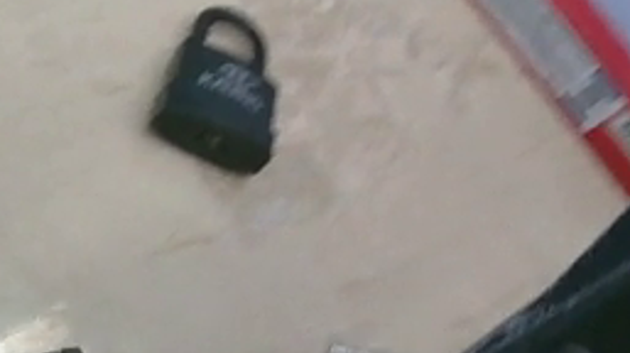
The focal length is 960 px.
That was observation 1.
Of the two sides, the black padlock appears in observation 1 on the left.
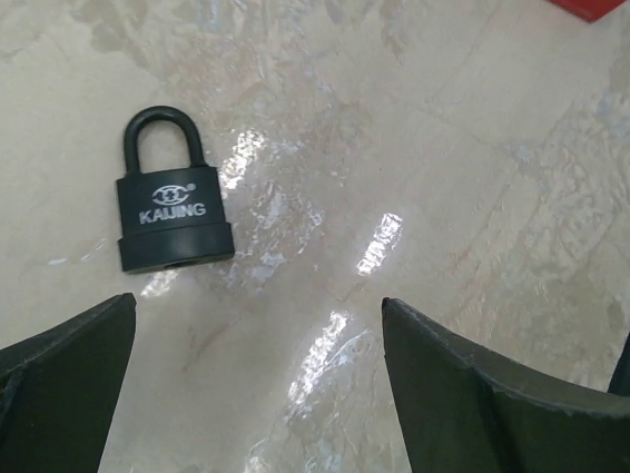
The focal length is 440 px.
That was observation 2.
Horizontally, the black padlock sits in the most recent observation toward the left.
